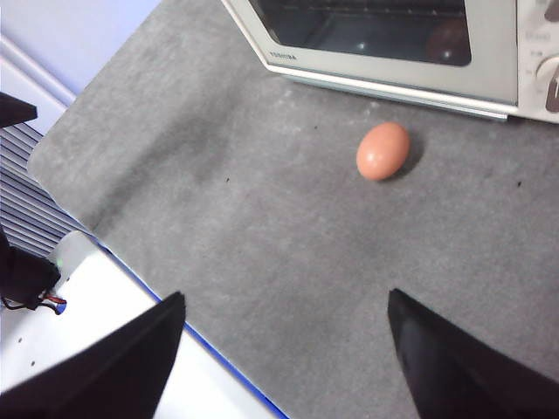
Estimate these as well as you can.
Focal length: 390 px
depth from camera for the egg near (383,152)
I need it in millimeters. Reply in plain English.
The camera is separated from the egg near (383,152) by 350 mm.
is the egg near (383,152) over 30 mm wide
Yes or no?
yes
